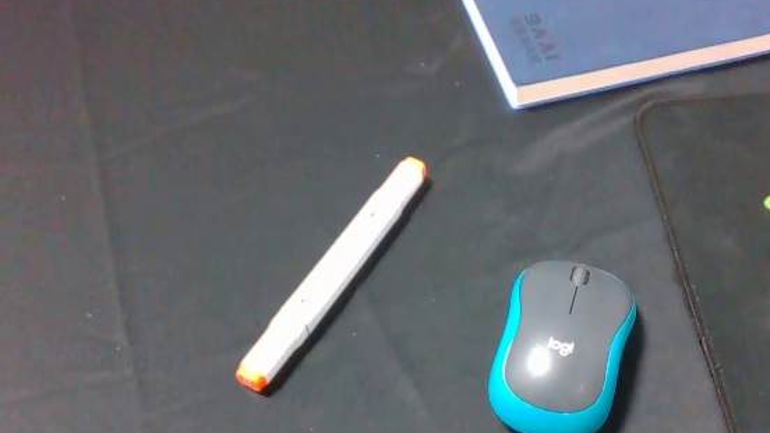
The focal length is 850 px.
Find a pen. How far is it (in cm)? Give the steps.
Pixel: (331, 274)
Edges: (318, 262), (347, 285)
Size in the image = √((347 − 318)² + (285 − 262)²) = 37 px
Actual size ≈ 1.9 cm
Distance from the camera = focal length × actual size / size in the image = 850 × 1.9 / 37 = 43.6 cm
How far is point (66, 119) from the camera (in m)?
0.485
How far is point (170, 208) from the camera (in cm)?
45.2
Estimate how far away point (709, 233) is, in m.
0.444
